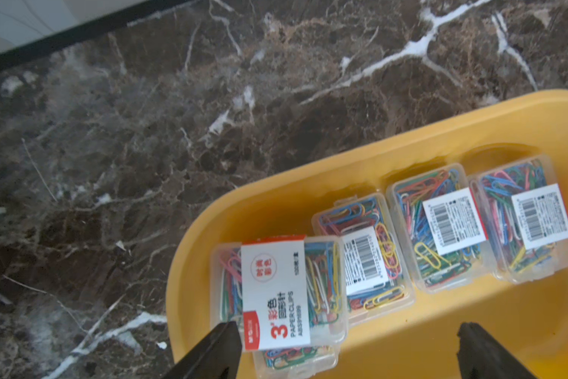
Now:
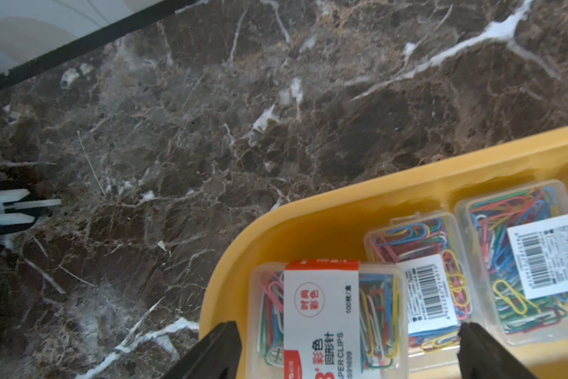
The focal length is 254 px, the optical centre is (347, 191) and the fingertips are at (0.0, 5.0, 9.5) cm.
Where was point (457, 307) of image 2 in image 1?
[389, 269]
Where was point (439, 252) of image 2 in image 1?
[373, 225]
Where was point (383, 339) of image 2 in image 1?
[328, 295]
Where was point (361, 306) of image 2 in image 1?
[308, 270]
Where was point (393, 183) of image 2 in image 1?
[327, 166]
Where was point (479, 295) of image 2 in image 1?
[405, 257]
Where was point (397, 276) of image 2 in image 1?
[337, 244]
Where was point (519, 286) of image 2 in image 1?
[434, 246]
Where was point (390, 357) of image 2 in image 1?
[336, 312]
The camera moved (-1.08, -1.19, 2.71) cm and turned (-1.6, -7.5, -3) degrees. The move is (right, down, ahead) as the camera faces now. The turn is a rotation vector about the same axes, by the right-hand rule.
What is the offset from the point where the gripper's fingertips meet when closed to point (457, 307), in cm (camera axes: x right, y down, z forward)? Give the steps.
Same point in image 1: (389, 269)
Lens distortion: small
With the camera's turn undone = (389, 269) rotated by (1.6, 7.5, 3) degrees = (419, 267)
Parallax in y = 267 - 307 = -40 px
Pixels from centre = 267 - 191 = 76 px
Depth = (focal length · move down - pixels from centre · move ahead) / parallax = (254 · (-1.19) - 76 · 2.71) / (-40) = (-302.26 - 205.96) / (-40) = -508.22 / (-40) = 12.7 cm
Right of the camera ≈ 5.5 cm
Down from the camera ≈ 5.5 cm
From the fingertips = (right, down, depth) - fingertips = (5.5, 5.5, 12.7) - (0.0, 5.0, 9.5) = (5.5, 0.5, 3.2) cm
Between the fingers? no
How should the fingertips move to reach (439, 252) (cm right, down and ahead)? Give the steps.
Same point in image 1: (373, 225)
Lens distortion: small
With the camera's turn undone = (373, 225) rotated by (1.6, 7.5, 3) degrees = (405, 221)
Parallax in x = 405 - 439 = -34 px
Pixels from centre = 405 - 347 = 58 px
Depth = (focal length · move right - pixels from centre · move ahead) / parallax = (254 · (-1.08) - 58 · 2.71) / (-34) = (-274.32 - 157.18) / (-34) = -431.5 / (-34) = 12.7 cm
Right of the camera = (x - centre x) · depth / focal length = (439 - 347) · 12.7 / 254 = 4.6 cm
Down from the camera = (y - centre y) · depth / focal length = (252 - 191) · 12.7 / 254 = 3.0 cm
From the fingertips = (right, down, depth) - fingertips = (4.6, 3.0, 12.7) - (0.0, 5.0, 9.5) = (4.6, -2.0, 3.2) cm
Between the fingers? no
